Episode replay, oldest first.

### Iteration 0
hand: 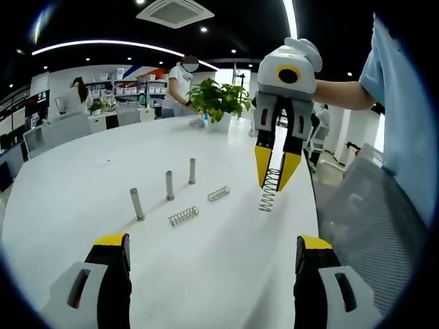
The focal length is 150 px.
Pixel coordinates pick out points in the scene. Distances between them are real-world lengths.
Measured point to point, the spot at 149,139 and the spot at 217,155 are 35.4 cm apart.

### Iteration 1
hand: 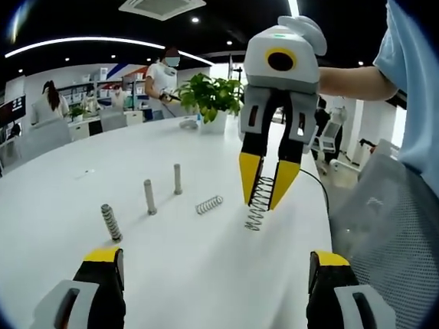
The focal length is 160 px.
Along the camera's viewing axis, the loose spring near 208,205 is 26.5 cm out.
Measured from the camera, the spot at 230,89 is 74.0 cm away.

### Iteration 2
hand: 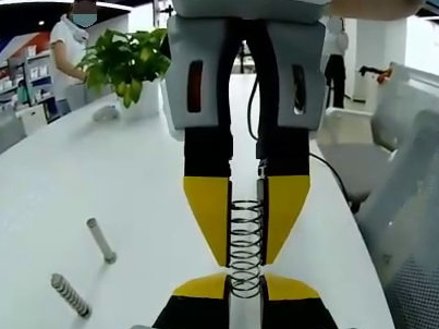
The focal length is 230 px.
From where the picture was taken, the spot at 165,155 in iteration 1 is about 50.3 cm away.
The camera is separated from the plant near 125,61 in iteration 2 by 61.6 cm.
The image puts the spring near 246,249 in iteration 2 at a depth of 11.1 cm.
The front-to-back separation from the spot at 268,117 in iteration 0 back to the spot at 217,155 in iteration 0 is 33.5 cm.
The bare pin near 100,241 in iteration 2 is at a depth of 21.4 cm.
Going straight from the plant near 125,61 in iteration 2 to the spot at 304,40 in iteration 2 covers 66.3 cm.
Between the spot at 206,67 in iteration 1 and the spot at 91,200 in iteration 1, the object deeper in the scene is the spot at 206,67 in iteration 1.
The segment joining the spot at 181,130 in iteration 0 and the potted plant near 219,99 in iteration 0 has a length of 28.8 cm.
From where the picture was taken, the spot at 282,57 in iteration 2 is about 10.3 cm away.
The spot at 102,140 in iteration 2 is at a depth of 61.0 cm.
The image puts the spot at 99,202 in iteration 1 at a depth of 24.1 cm.
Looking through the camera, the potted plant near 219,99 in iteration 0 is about 74.4 cm away.
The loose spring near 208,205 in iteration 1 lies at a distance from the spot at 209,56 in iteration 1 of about 622.7 cm.
